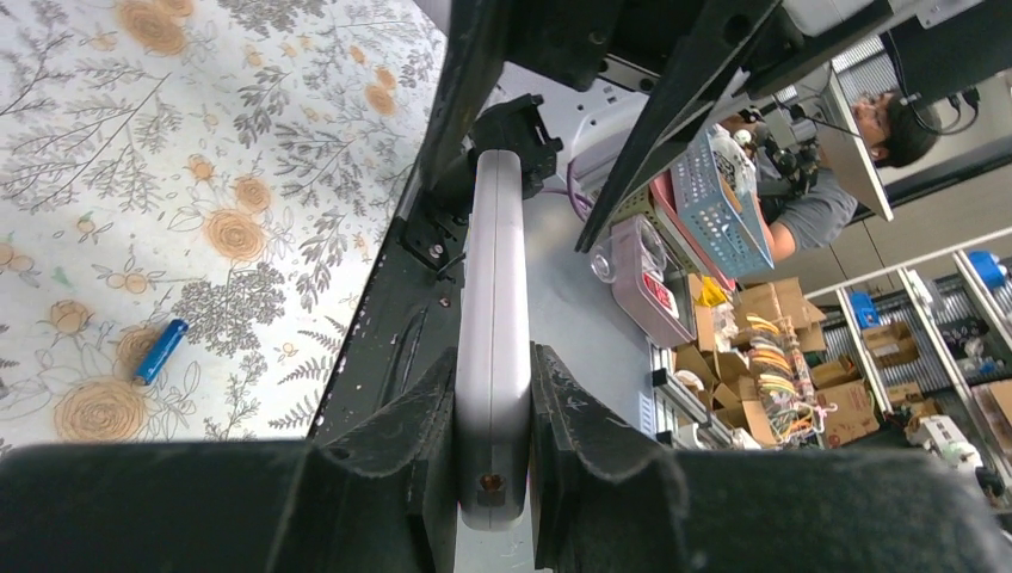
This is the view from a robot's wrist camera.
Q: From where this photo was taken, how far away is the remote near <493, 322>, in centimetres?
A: The camera is 12.1 cm from the remote near <493, 322>.
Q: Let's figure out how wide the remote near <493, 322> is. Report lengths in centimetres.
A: Around 1.6 cm, I'd say.
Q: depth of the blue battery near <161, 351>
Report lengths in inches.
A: The camera is 11.8 in from the blue battery near <161, 351>.
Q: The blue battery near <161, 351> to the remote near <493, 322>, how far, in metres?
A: Estimated: 0.271 m.
